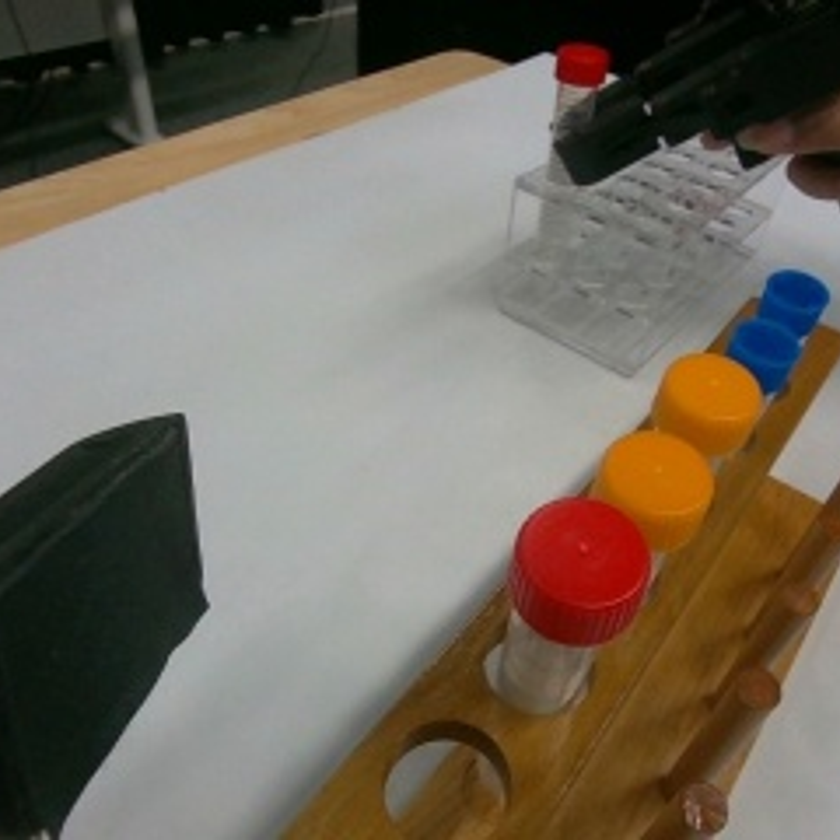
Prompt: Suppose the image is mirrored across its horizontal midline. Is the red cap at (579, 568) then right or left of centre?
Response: Right.

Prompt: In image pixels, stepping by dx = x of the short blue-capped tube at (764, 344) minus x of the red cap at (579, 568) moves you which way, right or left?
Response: Right.

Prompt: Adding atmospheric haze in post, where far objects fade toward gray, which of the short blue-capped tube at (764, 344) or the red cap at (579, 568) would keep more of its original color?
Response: The red cap.

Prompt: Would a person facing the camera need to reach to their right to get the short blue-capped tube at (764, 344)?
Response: No.

